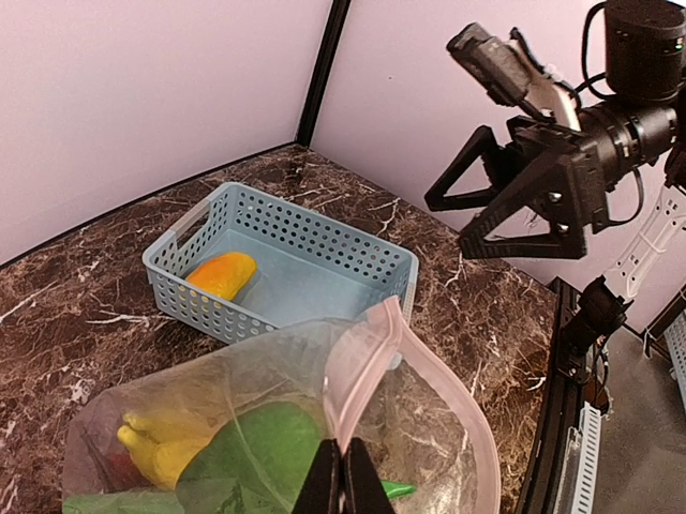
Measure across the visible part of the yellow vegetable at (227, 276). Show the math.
Real size ≈ 5.1 cm
Edges: (209, 260), (240, 287)
Apparent size = √((240 - 209)² + (287 - 260)²) = 41 px
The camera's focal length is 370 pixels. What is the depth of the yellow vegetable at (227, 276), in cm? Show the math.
Distance = focal length × real size / apparent size = 370 × 5.1 / 41 = 46.0 cm
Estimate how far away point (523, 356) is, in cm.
52.0
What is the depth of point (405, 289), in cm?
44.5
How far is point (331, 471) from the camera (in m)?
0.073
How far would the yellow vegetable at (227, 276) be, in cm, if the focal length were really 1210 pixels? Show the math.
Distance = focal length × real size / apparent size = 1210 × 5.1 / 41 = 150.5 cm
